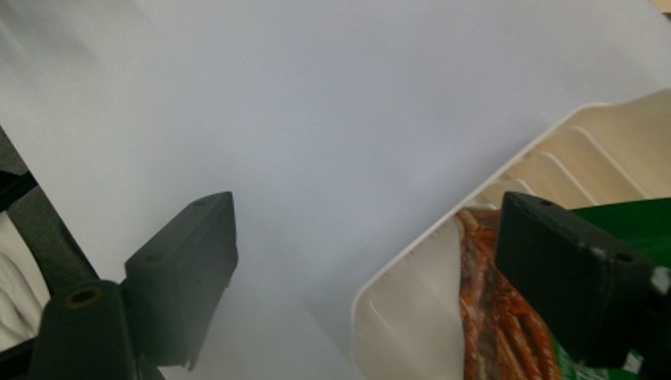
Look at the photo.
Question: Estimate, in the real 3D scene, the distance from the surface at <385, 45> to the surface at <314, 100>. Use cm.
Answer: 7.6 centimeters.

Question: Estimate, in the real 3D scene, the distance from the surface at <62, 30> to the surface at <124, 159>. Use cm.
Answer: 13.5 centimeters.

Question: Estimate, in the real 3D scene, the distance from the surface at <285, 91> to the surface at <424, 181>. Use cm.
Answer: 13.8 centimeters.

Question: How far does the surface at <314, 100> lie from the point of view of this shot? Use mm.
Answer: 289 millimeters.

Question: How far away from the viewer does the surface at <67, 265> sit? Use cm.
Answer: 41.5 centimeters.

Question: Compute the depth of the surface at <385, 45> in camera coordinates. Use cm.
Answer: 28.8 centimeters.

